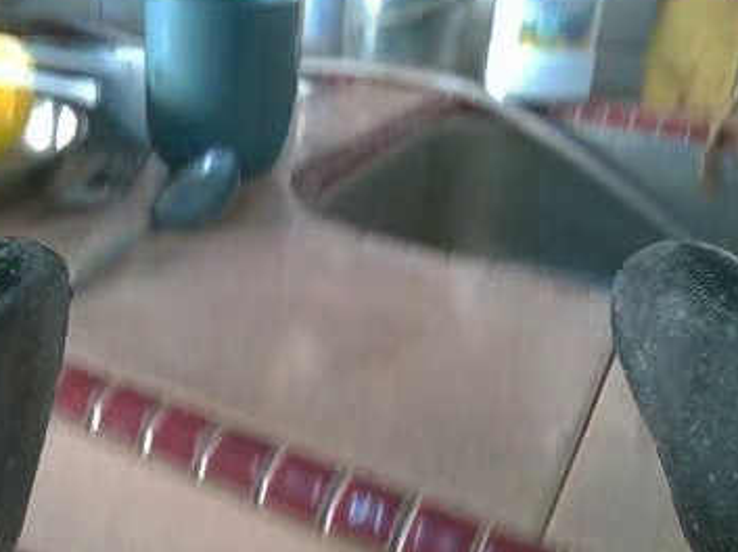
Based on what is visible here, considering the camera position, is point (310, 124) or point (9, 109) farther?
point (310, 124)

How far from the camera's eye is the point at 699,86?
0.65 meters

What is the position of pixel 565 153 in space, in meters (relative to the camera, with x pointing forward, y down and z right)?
(0.640, -0.093, 0.145)

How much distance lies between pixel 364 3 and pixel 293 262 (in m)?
0.38

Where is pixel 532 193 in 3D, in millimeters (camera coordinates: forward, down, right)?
(666, -66, 125)

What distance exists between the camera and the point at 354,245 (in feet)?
1.21

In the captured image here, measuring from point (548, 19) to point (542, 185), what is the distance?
0.12 meters

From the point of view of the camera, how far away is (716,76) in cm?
64.5

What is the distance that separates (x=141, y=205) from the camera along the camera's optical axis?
389mm

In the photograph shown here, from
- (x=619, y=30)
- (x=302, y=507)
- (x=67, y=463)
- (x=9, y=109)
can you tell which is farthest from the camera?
(x=619, y=30)

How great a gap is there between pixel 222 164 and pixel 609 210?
14.37 inches

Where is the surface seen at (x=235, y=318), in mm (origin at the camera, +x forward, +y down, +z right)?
(301, 15, -48)

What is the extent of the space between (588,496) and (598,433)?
3.0 cm

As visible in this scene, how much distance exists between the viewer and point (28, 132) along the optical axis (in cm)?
36.8

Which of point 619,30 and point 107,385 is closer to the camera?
point 107,385

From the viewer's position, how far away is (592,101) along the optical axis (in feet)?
2.17

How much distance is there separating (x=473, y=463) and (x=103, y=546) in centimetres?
11.9

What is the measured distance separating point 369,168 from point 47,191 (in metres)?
0.21

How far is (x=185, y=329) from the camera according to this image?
292mm

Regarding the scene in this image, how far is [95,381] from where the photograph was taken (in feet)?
0.85

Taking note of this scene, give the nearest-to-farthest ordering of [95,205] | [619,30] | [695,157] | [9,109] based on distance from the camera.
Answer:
[9,109], [95,205], [695,157], [619,30]

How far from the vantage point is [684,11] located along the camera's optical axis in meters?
0.64
